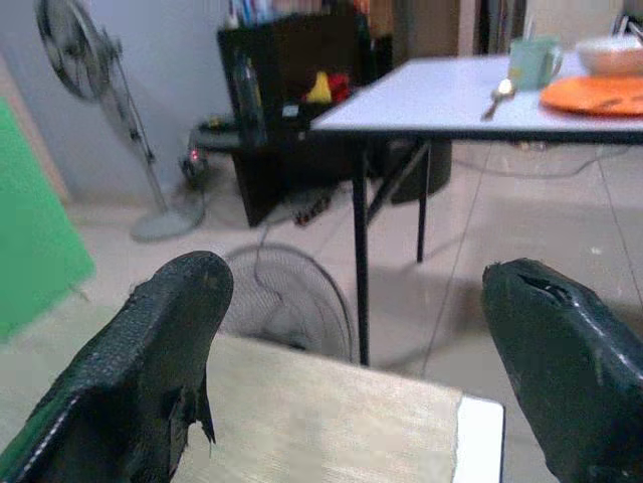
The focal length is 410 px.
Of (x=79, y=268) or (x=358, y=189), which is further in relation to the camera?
(x=358, y=189)

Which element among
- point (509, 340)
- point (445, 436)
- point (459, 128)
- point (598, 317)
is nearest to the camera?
point (598, 317)

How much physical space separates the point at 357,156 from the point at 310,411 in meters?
0.581

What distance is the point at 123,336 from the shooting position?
0.209 feet

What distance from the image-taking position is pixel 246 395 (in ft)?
0.799

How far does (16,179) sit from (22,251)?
5.3cm

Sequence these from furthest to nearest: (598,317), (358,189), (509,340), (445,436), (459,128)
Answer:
(358,189), (459,128), (445,436), (509,340), (598,317)

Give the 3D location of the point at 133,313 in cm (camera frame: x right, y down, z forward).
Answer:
(-3.2, 1.2, 6.9)

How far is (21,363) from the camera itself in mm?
295

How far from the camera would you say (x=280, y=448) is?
8.33 inches

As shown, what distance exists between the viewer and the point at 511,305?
0.088 meters

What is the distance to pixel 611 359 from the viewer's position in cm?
6.2

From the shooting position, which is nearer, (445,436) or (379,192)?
(445,436)

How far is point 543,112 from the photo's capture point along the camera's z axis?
0.610 metres

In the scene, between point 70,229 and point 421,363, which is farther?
point 421,363

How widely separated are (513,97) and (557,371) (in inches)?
28.99

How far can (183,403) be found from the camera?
0.075 meters

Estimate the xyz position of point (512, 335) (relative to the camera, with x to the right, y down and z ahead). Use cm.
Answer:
(4.0, 2.0, 8.7)

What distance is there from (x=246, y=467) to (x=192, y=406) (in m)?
0.151

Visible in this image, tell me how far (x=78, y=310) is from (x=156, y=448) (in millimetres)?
326

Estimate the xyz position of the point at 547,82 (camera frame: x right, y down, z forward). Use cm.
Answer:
(39.5, -28.5, 73.0)

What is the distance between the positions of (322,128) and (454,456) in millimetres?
598

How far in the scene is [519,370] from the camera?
85 mm
